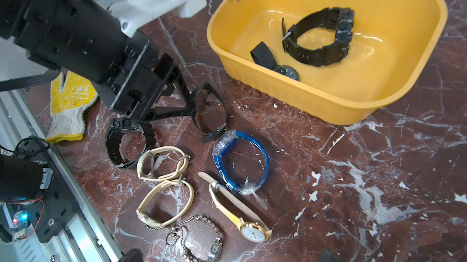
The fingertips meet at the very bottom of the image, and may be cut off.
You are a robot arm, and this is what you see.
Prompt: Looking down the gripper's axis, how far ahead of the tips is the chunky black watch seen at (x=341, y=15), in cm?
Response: 20.9 cm

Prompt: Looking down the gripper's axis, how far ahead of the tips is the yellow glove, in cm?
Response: 31.5 cm

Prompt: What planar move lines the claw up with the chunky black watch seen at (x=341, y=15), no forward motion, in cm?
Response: Right 13.6 cm / up 12.9 cm

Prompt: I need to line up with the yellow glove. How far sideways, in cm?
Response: Left 31.6 cm

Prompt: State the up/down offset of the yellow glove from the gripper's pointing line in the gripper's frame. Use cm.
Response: Up 2.5 cm

